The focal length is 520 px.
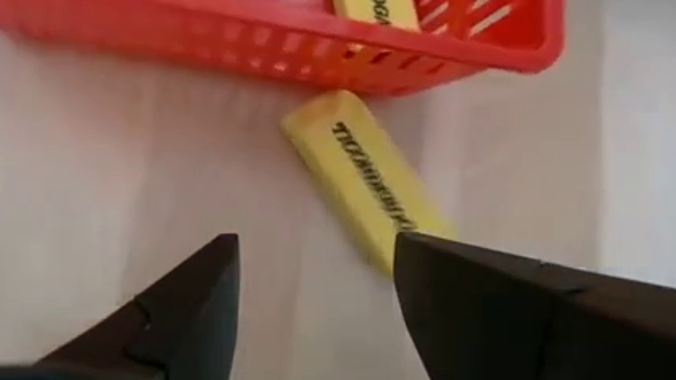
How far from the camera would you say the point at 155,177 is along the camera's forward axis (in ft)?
0.469

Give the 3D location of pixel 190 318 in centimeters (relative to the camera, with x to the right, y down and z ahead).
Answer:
(-1.9, 1.7, 6.8)

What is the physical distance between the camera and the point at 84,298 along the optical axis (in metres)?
0.132

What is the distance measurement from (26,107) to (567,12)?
17.9 cm

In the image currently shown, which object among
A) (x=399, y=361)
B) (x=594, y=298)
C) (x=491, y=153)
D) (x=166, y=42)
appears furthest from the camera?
(x=491, y=153)

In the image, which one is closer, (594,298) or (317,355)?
(594,298)

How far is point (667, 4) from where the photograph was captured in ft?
0.661

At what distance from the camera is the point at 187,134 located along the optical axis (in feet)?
0.484

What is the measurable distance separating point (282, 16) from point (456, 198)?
0.289ft

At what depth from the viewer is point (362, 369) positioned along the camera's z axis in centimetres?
14.9

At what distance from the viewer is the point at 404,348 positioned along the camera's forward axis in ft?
0.501

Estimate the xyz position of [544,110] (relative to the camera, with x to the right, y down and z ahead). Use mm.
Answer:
(67, -26, 180)

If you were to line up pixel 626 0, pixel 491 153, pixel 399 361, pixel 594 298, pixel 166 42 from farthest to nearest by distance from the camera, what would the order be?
pixel 626 0 → pixel 491 153 → pixel 399 361 → pixel 166 42 → pixel 594 298

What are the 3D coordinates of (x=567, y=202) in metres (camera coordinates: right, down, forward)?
(0.072, 0.004, 0.176)

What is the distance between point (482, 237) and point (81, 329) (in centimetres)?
11.7

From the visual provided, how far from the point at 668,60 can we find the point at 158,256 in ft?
0.610

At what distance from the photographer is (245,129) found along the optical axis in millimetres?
152

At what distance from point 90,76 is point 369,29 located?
0.087 m

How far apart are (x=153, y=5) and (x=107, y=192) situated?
6.1 cm

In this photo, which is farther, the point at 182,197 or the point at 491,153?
the point at 491,153

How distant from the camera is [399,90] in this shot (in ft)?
0.517

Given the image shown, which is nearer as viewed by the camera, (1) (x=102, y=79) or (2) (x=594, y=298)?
(2) (x=594, y=298)

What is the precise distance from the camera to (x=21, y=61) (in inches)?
5.45
